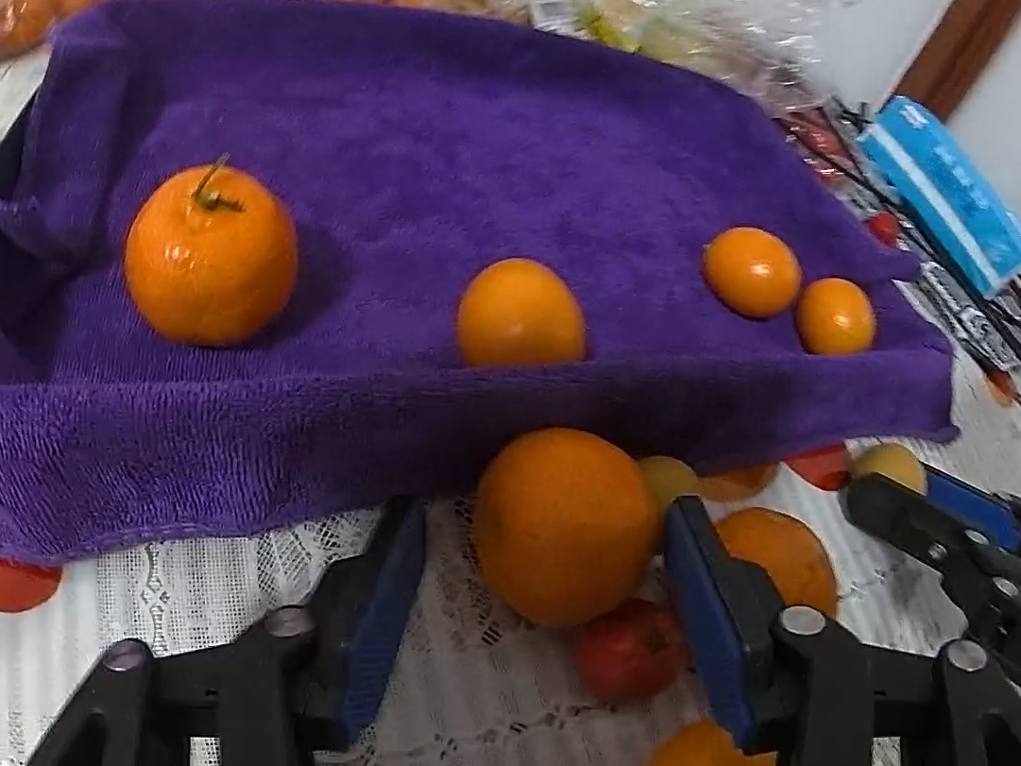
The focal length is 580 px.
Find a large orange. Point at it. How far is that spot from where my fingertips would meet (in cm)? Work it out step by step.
Where the fingertips would meet: at (545, 514), depth ≈ 13.1 cm
Large orange: at (564, 514), depth ≈ 10.2 cm
Ahead = object depth - fingertip depth = 10.2 - 13.1 = -2.9 cm
Right of the fingertips ≈ 0.4 cm
Down from the fingertips ≈ -0.8 cm
Straight-line distance = √(ahead² + right² + down²) = √((-2.9)² + 0.4² + (-0.8)²) = 3.0 cm
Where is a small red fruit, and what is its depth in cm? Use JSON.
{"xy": [632, 650], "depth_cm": 10.7}
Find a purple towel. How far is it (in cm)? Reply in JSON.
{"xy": [590, 156], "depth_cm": 24.9}
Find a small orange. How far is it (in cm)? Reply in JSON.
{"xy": [212, 246], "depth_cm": 10.7}
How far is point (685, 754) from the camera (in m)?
0.095
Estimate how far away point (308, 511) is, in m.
0.110
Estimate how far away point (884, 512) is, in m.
0.158
